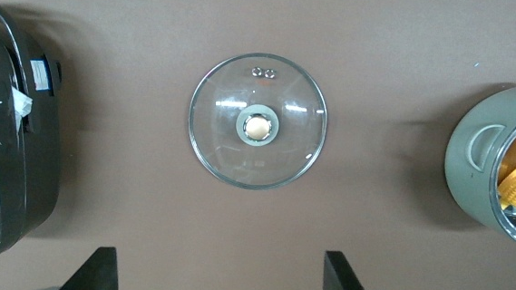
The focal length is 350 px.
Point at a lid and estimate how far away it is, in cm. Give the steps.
Position in the image: (222, 141)
Endpoints: (188, 120), (327, 120)
Size in pixels = 327 − 188 = 139 px
Real size ≈ 24.3 cm
Distance from the camera = focal length × real size ÷ size in pixels = 350 × 24.3 ÷ 139 = 61.2 cm
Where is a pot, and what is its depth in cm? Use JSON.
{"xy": [476, 157], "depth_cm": 51.4}
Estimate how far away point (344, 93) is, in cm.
60.5
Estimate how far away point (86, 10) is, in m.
0.584
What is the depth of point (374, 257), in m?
0.659
